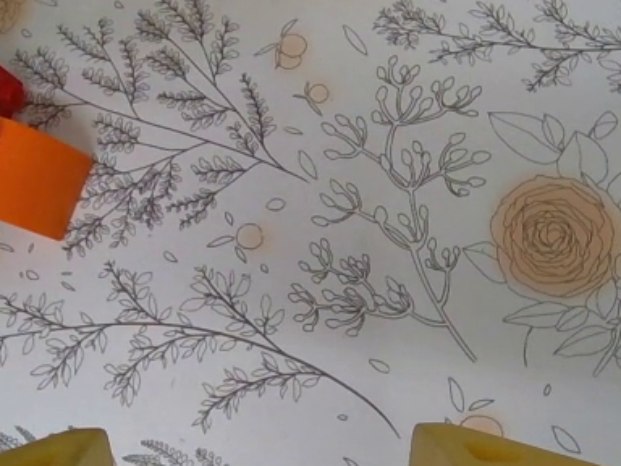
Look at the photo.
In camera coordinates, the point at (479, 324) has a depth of 20.2 cm.
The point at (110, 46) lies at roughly 22.7 cm from the camera.
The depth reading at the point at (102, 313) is 21.0 cm.
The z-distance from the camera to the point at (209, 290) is 20.9 cm.
